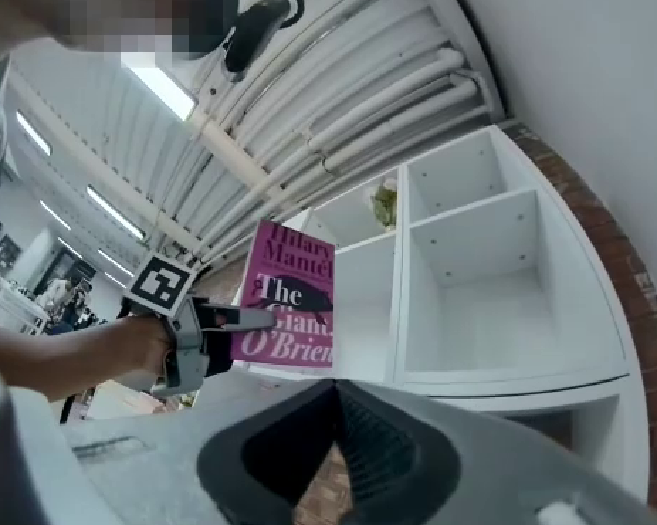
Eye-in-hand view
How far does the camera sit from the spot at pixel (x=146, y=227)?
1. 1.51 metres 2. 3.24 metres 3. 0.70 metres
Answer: 2
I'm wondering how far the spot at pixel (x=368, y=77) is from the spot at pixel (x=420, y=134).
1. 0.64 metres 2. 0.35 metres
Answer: 1
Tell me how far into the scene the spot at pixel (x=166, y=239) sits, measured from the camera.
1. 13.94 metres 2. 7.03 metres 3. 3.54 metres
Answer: 3
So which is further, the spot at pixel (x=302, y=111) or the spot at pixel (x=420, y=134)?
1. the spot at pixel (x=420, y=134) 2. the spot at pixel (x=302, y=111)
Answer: 2
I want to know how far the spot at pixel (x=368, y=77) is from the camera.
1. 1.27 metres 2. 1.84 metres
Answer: 1
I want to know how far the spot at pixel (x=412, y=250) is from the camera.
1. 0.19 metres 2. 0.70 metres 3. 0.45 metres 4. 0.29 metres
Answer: 3
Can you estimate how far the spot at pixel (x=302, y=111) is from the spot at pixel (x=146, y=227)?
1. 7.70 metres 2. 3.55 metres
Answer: 2
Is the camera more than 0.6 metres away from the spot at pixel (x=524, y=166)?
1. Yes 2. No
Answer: 2
